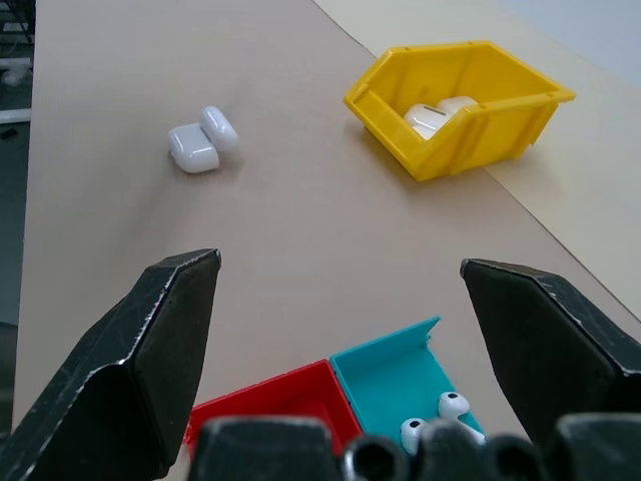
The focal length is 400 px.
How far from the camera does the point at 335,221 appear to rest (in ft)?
0.978

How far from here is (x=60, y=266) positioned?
9.47 inches

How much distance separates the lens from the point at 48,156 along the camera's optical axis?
0.303m

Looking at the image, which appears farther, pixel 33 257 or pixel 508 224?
pixel 508 224

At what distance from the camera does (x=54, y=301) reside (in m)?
0.225

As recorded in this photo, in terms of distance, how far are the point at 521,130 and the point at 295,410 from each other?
313 mm

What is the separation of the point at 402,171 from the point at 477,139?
0.066m

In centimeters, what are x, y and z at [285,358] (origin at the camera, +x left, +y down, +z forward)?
(1.5, 6.6, 21.8)

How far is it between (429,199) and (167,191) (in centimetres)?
20.9

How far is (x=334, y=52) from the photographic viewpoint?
1.641ft

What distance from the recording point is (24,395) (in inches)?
7.45

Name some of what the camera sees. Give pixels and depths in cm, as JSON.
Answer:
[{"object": "open case", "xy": [204, 140], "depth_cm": 31.2}, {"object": "bin", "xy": [461, 136], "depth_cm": 31.0}]

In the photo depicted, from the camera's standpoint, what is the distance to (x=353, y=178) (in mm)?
335

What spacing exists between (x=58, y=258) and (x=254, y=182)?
14.4cm

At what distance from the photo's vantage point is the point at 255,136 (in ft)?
1.168

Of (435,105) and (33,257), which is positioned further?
(435,105)

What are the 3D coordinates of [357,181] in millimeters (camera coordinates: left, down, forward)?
(-36, -48, 333)

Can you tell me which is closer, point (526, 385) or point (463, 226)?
point (526, 385)
